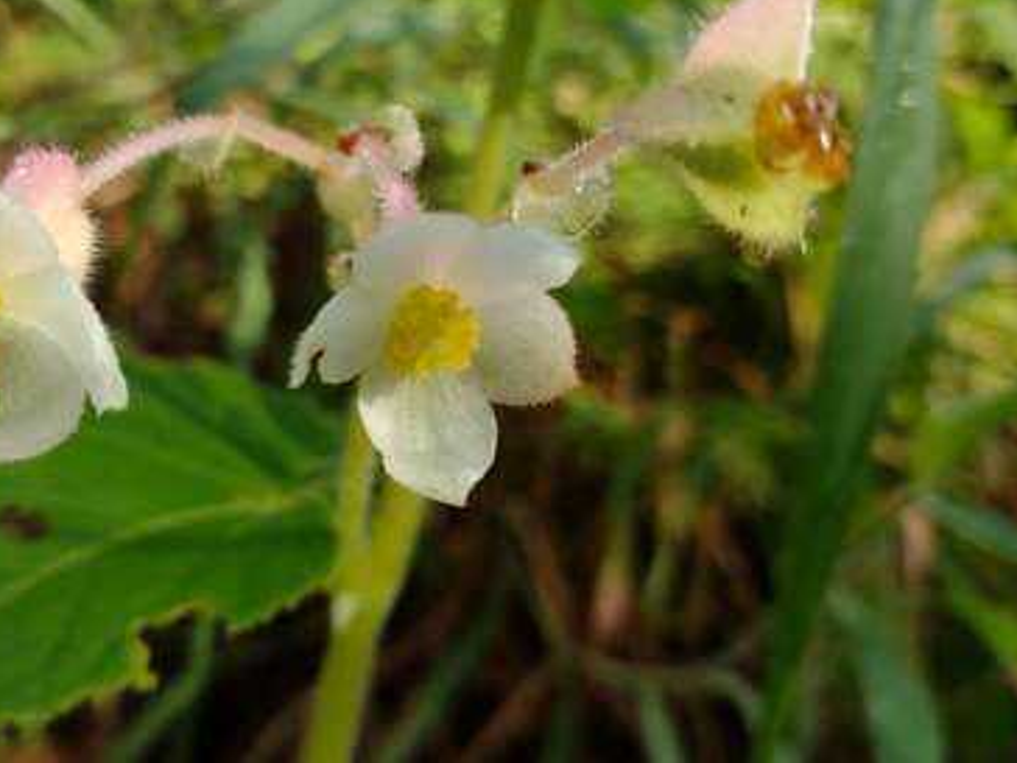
farther of the winged seed capsule at pixel column 736, row 118 and the point at column 163, row 585 ... the point at column 163, row 585
the fuzzy flower stem at pixel column 205, row 135 camera distance ... 170 mm
camera depth of the point at column 697, row 141 ... 160 mm
the point at column 786, row 99 camera distance ... 157 mm
the fuzzy flower stem at pixel column 205, row 135 distance from the winged seed capsule at pixel column 736, row 118 ... 35 mm
estimated depth of the point at column 428, row 280 ... 162 mm
